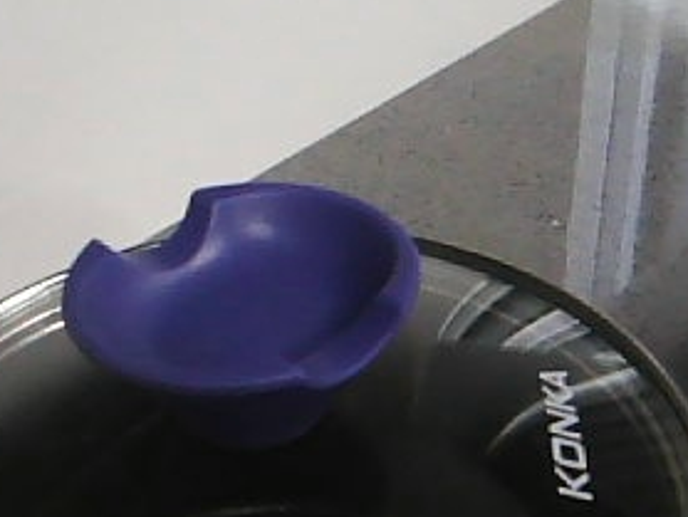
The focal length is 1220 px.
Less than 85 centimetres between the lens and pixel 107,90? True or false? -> True
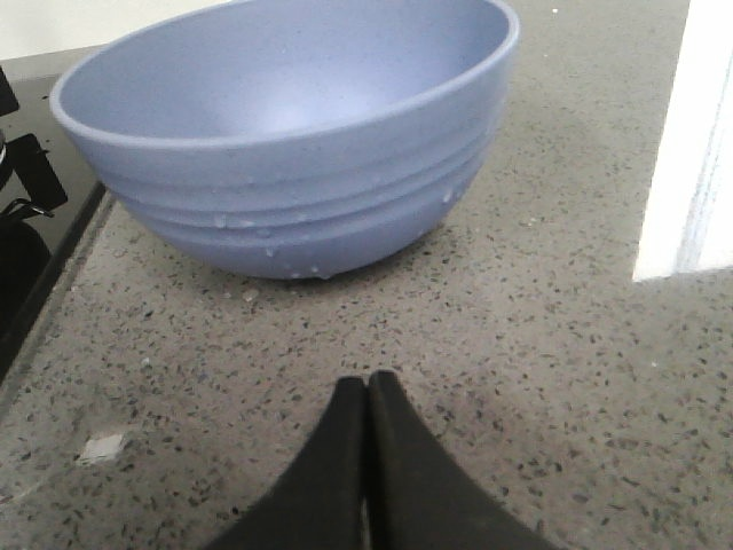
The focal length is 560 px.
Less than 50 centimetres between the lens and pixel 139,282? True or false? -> True
